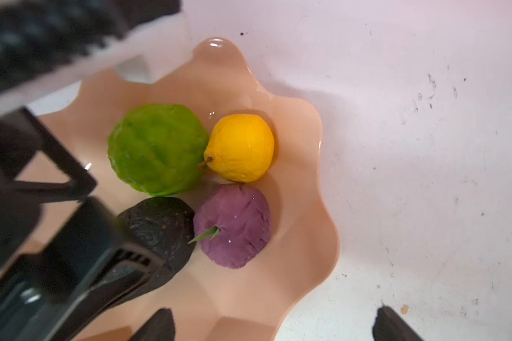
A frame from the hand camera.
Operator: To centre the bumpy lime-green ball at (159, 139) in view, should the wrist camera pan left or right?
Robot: Left
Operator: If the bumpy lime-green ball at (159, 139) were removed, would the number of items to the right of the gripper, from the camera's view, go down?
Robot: No
